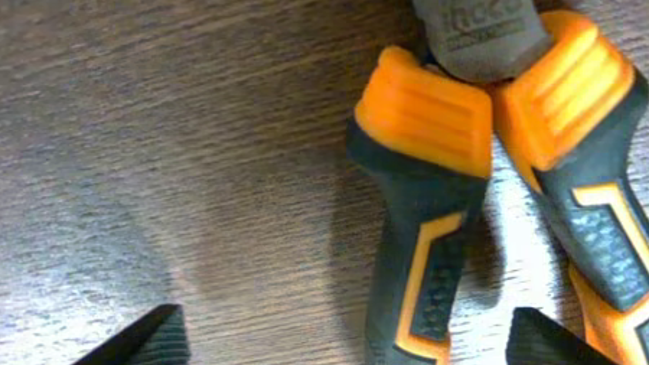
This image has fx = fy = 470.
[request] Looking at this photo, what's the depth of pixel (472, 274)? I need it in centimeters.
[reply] approximately 10.1 centimeters
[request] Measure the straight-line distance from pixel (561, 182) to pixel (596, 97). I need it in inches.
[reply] approximately 0.5 inches
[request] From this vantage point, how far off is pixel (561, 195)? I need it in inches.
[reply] approximately 2.7 inches
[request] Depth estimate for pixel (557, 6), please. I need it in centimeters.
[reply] approximately 7.3 centimeters
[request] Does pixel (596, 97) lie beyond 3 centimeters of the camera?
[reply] yes
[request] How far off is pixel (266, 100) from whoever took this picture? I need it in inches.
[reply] approximately 3.3 inches
